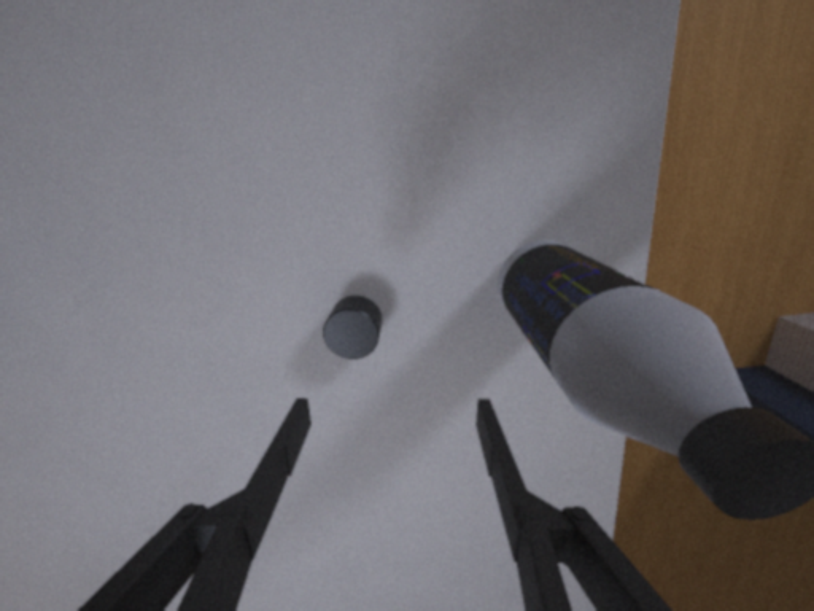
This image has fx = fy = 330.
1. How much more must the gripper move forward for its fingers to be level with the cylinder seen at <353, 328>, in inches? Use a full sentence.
The fingertips would draw level with the cylinder seen at <353, 328> after a forward move of 3.2 in.
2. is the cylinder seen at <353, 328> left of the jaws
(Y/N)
Y.
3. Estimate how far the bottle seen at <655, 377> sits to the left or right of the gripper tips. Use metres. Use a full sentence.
The lateral offset of the bottle seen at <655, 377> from the gripper fingertips is 0.094 m right.
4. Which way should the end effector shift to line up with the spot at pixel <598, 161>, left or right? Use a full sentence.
To center on the spot at pixel <598, 161>, the arm must translate right.
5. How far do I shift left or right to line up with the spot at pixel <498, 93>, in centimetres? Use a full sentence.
Lining my fingers up with the spot at pixel <498, 93> takes a sideways move of 6.4 cm right.
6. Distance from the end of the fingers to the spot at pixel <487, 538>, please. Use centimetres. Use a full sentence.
Distance from the claw tips to the spot at pixel <487, 538> is estimated at 30.4 cm.
